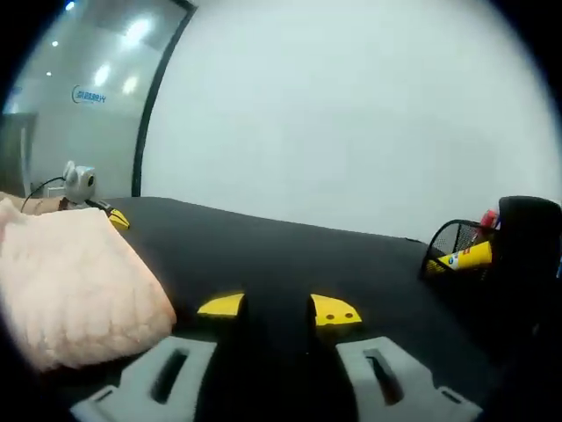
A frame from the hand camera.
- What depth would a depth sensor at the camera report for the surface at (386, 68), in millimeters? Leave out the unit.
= 410
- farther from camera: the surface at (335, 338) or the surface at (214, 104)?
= surface at (214, 104)
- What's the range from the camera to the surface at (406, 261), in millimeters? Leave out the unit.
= 273
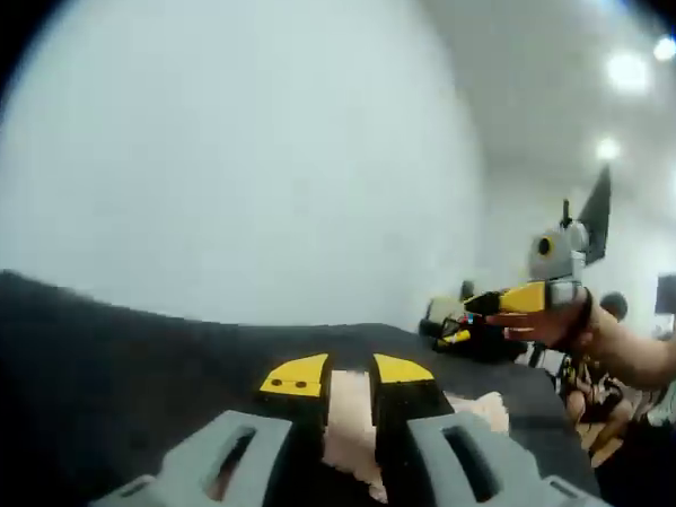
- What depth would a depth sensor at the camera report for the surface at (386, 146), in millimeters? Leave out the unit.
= 755
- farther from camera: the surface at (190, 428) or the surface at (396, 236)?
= surface at (396, 236)
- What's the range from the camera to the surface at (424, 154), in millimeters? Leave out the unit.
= 972
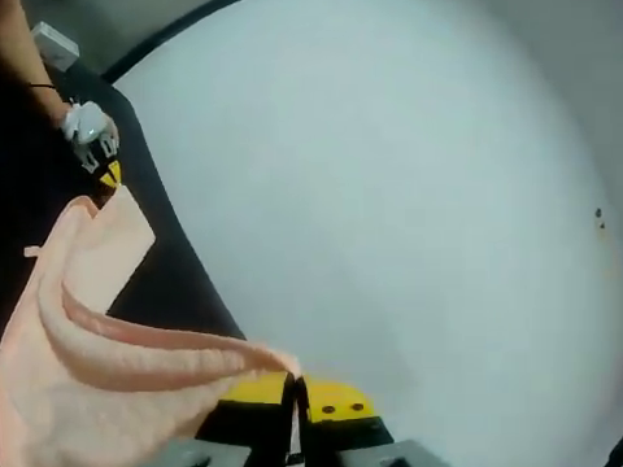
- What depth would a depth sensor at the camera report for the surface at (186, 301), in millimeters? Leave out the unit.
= 589
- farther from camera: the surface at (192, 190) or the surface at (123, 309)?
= surface at (192, 190)
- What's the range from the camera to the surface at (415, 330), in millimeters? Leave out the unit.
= 768
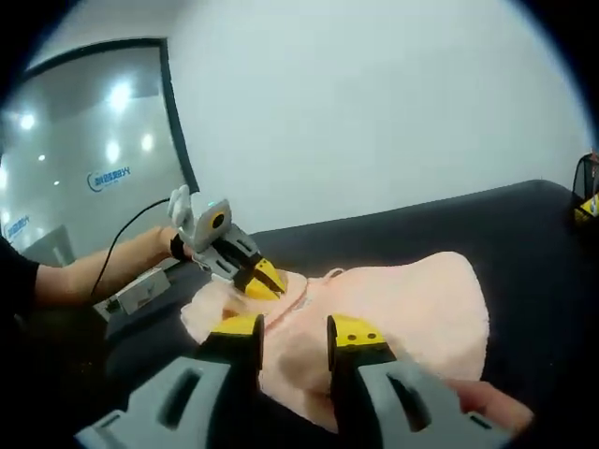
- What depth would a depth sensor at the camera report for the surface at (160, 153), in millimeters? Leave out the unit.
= 820
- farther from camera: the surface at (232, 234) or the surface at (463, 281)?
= surface at (232, 234)
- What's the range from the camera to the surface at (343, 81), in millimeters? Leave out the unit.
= 416
